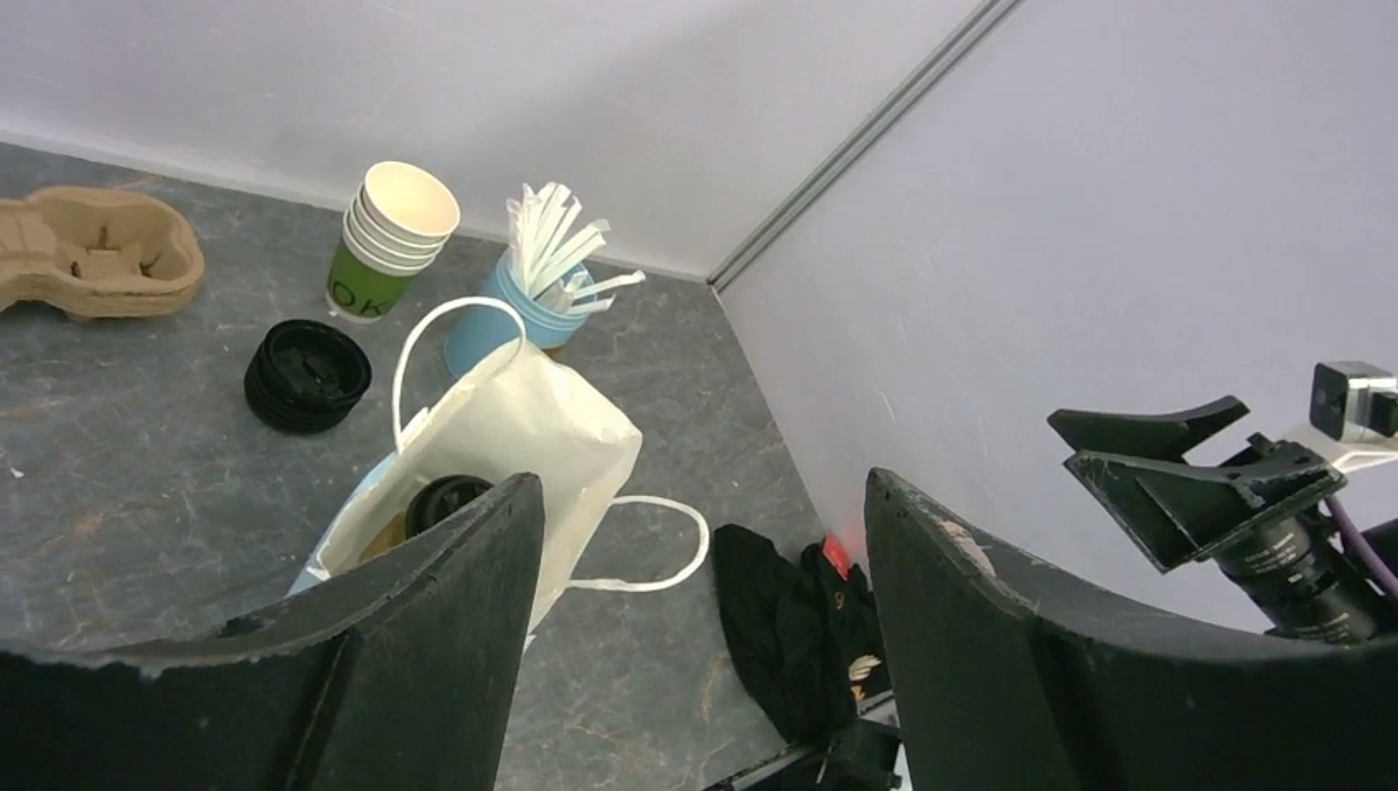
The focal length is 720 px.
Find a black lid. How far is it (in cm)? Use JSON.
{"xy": [307, 378], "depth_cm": 62.2}
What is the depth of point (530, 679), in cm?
65.4
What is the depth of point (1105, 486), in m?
0.42
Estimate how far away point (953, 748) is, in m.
0.10
